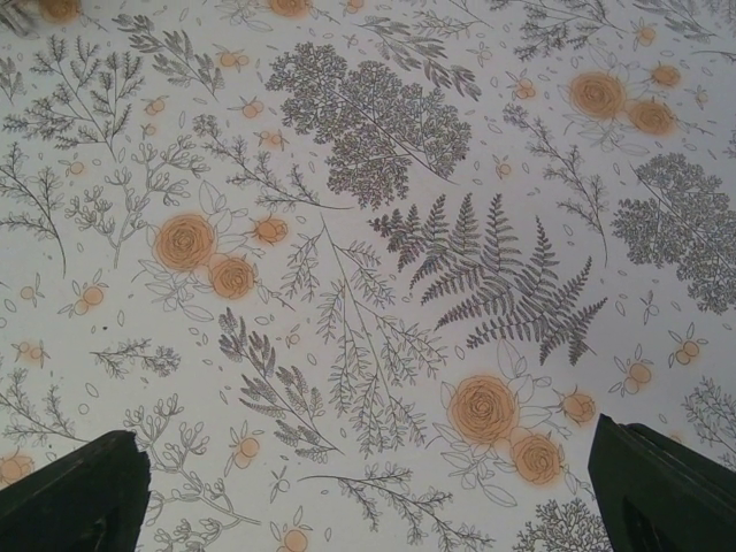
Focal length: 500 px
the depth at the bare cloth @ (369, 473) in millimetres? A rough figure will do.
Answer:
281 mm
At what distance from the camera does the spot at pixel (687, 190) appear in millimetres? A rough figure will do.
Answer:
332 mm
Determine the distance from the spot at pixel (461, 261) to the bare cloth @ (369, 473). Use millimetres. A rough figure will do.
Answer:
140 mm
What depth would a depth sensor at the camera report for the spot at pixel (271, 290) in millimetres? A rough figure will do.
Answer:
312 mm
